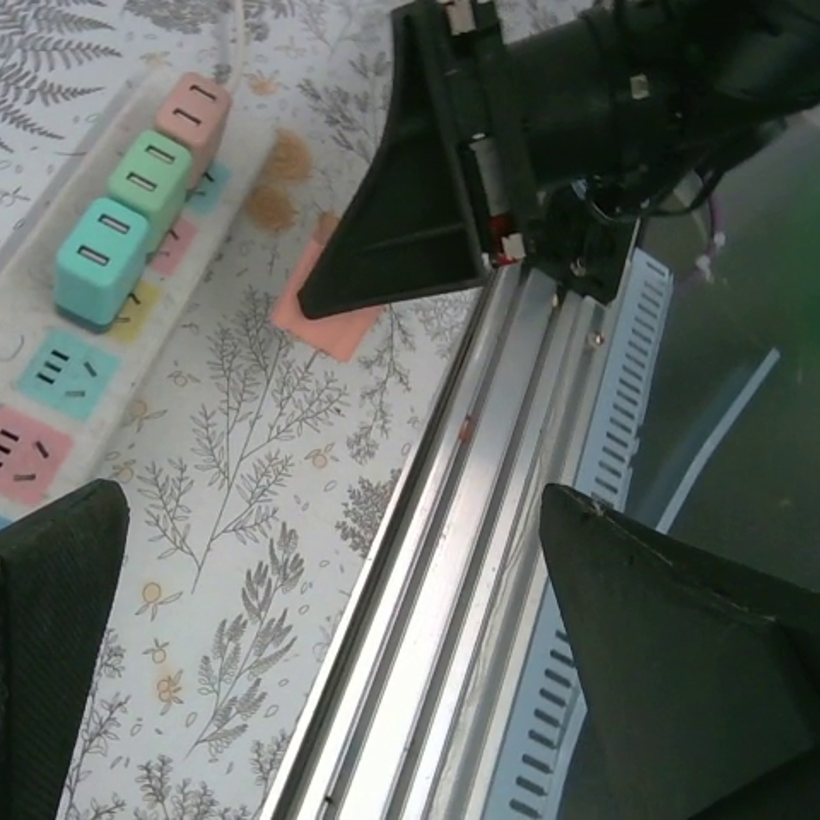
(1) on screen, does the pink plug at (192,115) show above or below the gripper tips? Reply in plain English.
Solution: In the picture, the pink plug at (192,115) is above the gripper tips.
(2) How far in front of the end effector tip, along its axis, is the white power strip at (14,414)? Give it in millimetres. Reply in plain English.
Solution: Ignoring sideways offset, the white power strip at (14,414) is ahead of the fingertips along the gripper's axis by 97 millimetres.
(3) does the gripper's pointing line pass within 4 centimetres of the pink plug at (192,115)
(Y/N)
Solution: N.
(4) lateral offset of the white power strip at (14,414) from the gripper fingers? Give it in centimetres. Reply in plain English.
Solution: The side-to-side move that centers the gripper on the white power strip at (14,414) is 13.4 centimetres left.
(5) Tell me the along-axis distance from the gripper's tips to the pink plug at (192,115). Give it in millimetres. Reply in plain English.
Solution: Moving straight along its axis, the tool tip reaches the level of the pink plug at (192,115) after 217 millimetres.
